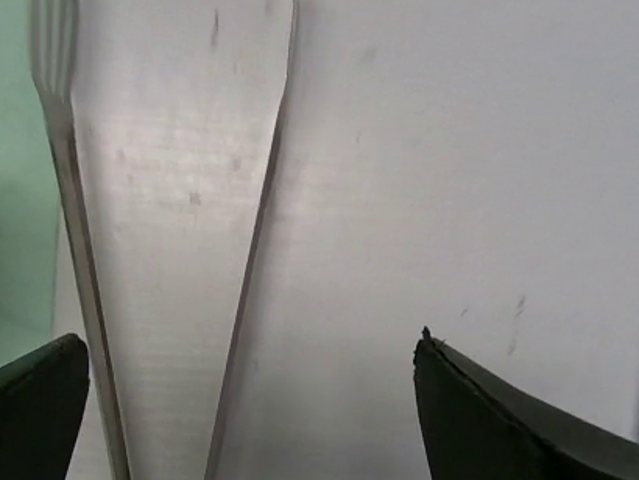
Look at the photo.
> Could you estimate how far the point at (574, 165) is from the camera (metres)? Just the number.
0.265
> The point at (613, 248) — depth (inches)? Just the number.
10.4
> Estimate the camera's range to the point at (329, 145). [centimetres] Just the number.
25.7
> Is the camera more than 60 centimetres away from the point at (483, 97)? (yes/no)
No
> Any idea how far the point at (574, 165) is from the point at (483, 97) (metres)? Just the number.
0.048
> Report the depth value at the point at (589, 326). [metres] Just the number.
0.264
